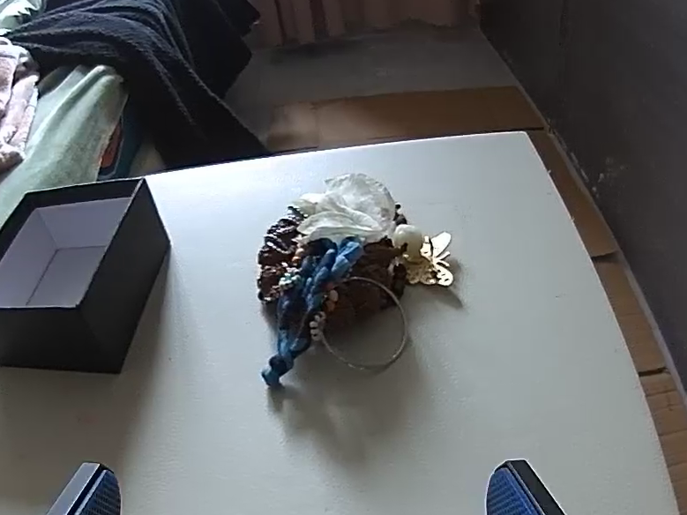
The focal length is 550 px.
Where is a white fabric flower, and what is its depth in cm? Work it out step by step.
Location: (354, 205)
Edges: (295, 208), (395, 208)
Span in the image = 395 - 295 = 100 px
True span ≈ 6.1 cm
Distance = focal length · true span / span in the image = 550 · 6.1 / 100 = 33.5 cm
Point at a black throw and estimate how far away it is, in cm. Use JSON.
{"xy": [159, 14], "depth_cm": 82.3}
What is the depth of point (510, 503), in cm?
10.1
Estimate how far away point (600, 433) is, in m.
0.227
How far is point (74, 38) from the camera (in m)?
0.681
